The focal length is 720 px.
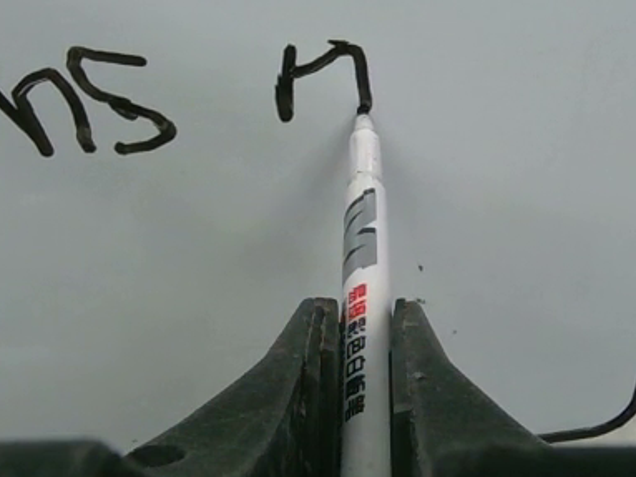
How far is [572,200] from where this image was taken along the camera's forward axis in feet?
0.664

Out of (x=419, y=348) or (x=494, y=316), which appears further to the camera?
(x=494, y=316)

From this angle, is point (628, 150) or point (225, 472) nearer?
point (225, 472)

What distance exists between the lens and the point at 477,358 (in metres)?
0.237

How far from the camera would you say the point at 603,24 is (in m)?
0.175

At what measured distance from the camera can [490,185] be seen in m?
0.201

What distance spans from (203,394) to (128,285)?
0.167 ft

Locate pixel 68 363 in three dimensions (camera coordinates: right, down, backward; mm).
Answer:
(-80, 40, -242)

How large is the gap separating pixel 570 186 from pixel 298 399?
0.136 metres

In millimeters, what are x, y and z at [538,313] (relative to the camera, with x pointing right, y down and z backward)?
(72, 24, -227)

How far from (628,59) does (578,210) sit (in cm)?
4.6

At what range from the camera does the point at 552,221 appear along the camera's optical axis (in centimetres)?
20.7

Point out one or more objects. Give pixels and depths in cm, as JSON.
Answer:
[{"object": "whiteboard", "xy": [185, 261], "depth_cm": 21.9}]

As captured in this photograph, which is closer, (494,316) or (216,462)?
(216,462)

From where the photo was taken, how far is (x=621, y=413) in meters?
0.258

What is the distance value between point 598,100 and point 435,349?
10.8 centimetres

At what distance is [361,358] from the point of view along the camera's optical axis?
0.413ft

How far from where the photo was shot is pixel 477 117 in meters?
0.190
